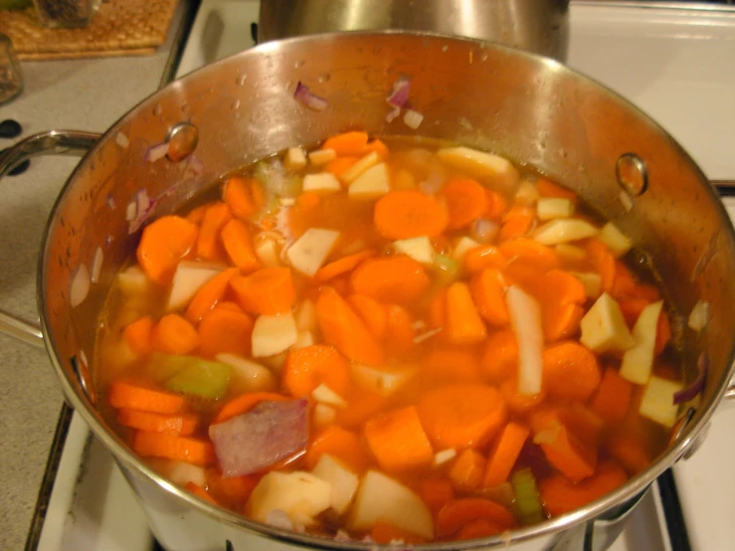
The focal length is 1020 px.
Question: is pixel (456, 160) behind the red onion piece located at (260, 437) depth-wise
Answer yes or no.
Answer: yes

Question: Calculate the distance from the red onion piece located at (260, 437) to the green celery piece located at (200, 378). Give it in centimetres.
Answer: about 3.8 centimeters

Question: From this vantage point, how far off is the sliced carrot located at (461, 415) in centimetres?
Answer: about 36.6 centimeters

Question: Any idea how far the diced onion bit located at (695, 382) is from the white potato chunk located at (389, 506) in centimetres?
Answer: about 12.2 centimeters

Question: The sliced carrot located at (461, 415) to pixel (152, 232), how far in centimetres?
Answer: about 15.6 centimeters

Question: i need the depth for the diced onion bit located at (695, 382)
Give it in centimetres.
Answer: about 36.8 centimeters

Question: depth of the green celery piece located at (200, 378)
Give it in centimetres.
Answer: about 37.6 centimeters

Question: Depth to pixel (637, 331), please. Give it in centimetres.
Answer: about 40.1 centimeters

